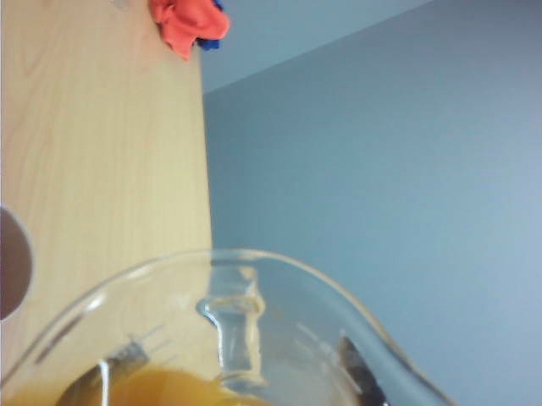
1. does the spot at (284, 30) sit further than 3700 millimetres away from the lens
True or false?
False
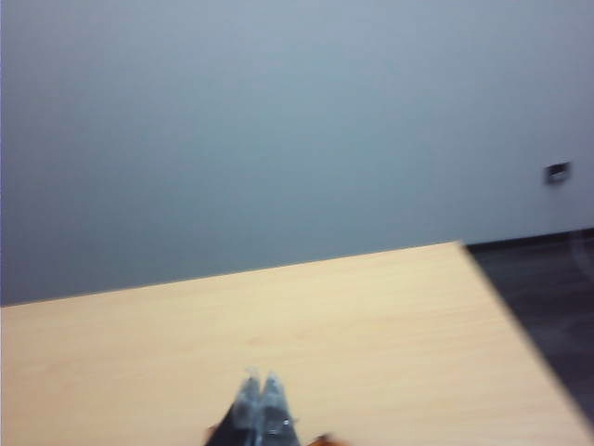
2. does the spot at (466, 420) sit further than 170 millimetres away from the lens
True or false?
True
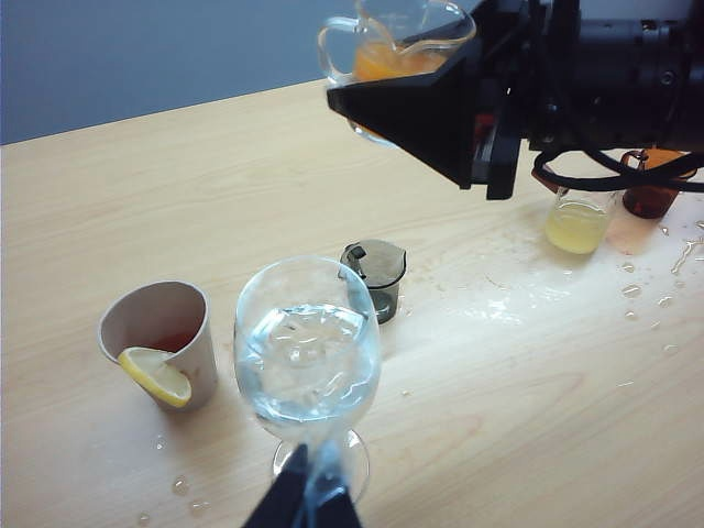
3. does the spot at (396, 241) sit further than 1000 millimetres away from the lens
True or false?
False
